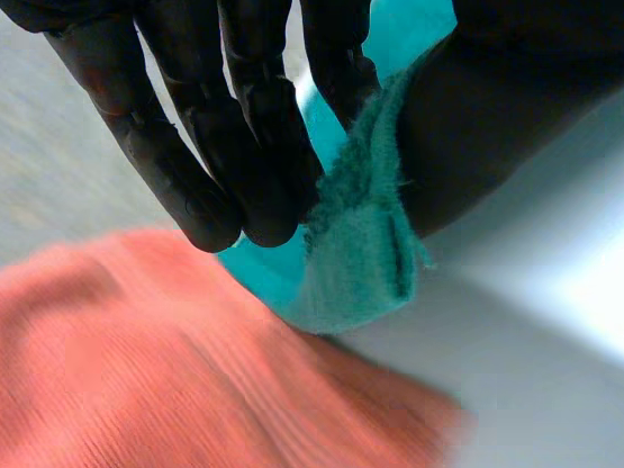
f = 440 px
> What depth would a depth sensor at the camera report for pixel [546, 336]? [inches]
6.2
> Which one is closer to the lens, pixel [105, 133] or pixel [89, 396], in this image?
pixel [89, 396]
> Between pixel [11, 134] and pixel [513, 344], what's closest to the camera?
pixel [513, 344]
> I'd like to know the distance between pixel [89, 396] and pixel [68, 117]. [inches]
17.1
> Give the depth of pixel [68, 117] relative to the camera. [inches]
19.5
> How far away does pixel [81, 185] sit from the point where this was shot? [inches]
20.6
